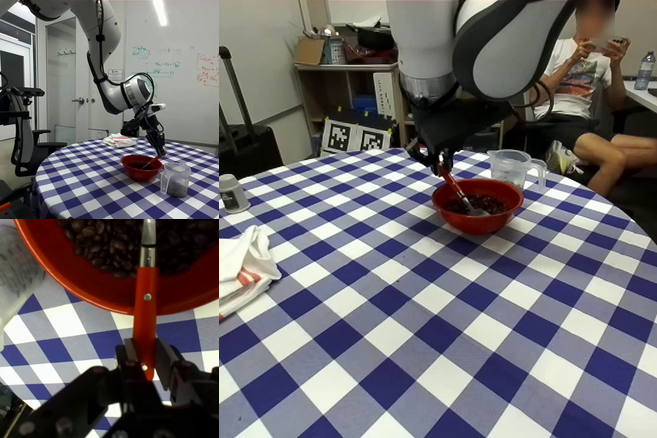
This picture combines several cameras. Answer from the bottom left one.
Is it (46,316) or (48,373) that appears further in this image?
(48,373)

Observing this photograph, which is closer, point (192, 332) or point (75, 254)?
point (75, 254)

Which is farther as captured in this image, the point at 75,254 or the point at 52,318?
the point at 52,318

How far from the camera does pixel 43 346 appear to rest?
1.004 feet

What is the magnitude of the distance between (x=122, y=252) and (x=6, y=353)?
259 millimetres

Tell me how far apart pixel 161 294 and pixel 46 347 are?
7.67 inches

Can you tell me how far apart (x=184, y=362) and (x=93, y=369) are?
0.173 ft

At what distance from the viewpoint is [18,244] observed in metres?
0.194

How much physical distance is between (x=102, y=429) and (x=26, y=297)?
11.46 inches

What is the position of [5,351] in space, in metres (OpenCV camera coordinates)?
(-0.160, 0.035, 0.339)

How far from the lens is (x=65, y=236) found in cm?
18.4

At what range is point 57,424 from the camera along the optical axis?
0.086 m

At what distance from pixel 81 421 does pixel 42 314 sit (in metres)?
0.192

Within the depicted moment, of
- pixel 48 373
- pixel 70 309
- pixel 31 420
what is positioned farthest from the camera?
pixel 48 373

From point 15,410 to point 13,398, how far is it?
0.287ft

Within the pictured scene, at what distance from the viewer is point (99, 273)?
0.186 metres

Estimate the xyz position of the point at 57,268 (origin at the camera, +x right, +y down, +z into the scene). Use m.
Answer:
(-0.039, -0.045, 0.166)

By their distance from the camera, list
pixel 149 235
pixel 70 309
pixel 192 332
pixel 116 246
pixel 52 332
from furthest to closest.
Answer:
pixel 52 332 → pixel 70 309 → pixel 192 332 → pixel 116 246 → pixel 149 235

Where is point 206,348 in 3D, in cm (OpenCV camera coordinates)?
(10.2, 2.1, 23.8)

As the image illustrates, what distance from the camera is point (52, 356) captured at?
31.6cm

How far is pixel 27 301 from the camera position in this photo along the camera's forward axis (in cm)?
26.5

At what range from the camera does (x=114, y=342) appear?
0.268 m

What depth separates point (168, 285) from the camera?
0.561 ft
